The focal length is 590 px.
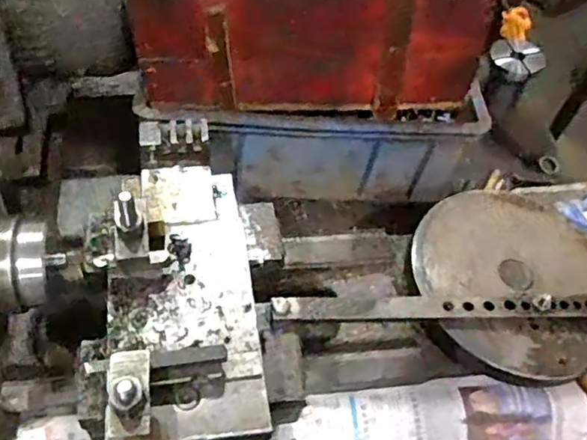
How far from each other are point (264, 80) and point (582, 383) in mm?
452

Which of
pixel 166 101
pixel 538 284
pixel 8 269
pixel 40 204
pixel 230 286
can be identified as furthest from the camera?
pixel 40 204

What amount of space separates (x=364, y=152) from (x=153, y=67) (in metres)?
0.273

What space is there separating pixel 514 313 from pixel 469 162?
0.385 metres

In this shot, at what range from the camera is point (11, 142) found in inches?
25.73

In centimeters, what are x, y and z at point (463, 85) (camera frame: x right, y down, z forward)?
(18.1, -14.7, 66.0)

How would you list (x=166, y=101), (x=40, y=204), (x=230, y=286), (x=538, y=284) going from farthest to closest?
(x=40, y=204)
(x=166, y=101)
(x=538, y=284)
(x=230, y=286)

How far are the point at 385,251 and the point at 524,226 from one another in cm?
13.6

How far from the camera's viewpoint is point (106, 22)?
646mm

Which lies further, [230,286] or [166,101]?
[166,101]

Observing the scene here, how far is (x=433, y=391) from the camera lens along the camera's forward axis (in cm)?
60.5

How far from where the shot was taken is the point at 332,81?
25.93 inches

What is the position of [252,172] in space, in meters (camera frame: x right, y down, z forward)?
(-0.054, -0.061, 0.756)

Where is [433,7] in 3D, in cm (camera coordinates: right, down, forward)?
(13.1, -20.3, 57.2)

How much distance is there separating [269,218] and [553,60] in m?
2.303

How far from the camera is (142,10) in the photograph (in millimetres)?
613

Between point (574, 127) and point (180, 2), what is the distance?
1974 millimetres

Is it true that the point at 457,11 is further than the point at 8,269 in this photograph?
Yes

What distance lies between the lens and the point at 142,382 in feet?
1.258

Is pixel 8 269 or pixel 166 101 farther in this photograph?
pixel 166 101

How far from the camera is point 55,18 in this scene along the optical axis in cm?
61.5

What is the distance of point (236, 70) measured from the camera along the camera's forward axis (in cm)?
63.8

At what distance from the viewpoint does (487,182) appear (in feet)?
2.757
